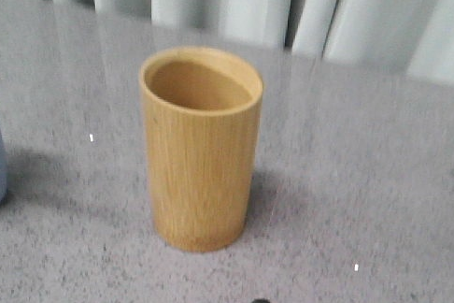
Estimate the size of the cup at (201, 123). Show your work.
True span: about 15.1 cm
Edge pixels: (201, 47), (201, 251)
Span in the image = 251 - 47 = 204 px
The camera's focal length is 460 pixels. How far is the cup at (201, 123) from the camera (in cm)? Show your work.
Distance from the camera = focal length * true span / span in the image = 460 * 15.1 / 204 = 34.0 cm
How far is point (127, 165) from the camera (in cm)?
43.0
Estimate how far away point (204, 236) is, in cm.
34.9
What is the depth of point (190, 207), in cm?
32.6
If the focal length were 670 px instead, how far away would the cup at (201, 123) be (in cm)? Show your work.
Distance from the camera = focal length * true span / span in the image = 670 * 15.1 / 204 = 49.6 cm
